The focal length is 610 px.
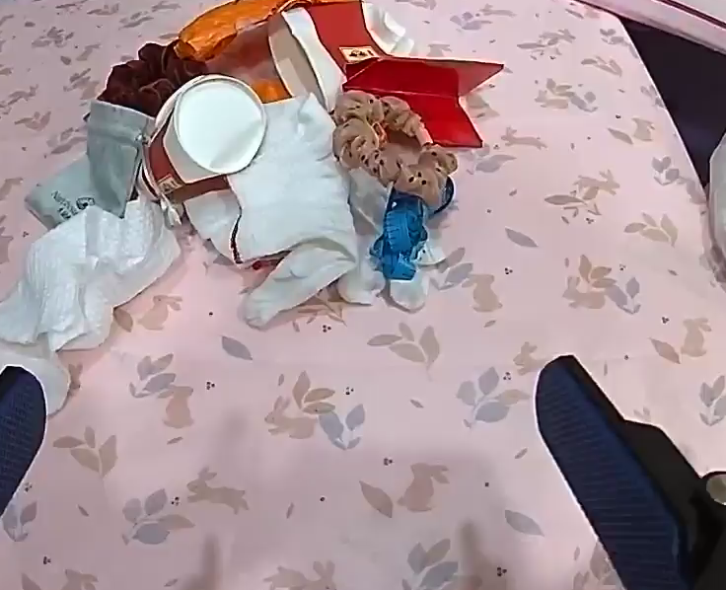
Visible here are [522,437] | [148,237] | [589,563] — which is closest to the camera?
[589,563]

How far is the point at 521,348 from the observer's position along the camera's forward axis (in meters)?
0.299

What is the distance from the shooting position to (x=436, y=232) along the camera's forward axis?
0.338m

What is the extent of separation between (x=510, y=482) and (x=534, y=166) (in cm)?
19.5

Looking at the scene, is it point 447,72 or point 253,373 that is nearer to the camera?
point 253,373

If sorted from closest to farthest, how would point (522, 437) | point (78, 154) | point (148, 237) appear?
point (522, 437) → point (148, 237) → point (78, 154)

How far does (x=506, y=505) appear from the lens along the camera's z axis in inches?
10.19

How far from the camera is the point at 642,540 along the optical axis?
0.262 ft

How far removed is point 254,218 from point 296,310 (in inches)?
2.07

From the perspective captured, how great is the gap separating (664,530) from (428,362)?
0.730ft

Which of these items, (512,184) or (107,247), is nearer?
(107,247)

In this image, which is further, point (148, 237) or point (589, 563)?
point (148, 237)

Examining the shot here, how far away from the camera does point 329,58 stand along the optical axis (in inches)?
14.12

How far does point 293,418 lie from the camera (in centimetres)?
28.2

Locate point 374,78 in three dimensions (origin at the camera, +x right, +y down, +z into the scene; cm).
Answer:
(0.9, -13.1, 35.3)

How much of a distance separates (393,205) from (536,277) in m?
0.089

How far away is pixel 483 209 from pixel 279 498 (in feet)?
0.639

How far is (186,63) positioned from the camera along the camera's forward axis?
1.251 feet

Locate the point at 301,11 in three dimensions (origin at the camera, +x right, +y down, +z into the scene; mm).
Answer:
(-38, -185, 366)

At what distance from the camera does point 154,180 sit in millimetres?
314

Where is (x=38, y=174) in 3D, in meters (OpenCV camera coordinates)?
(-0.221, -0.077, 0.368)

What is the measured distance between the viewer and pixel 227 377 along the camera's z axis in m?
0.294

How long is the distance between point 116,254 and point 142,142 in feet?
0.234
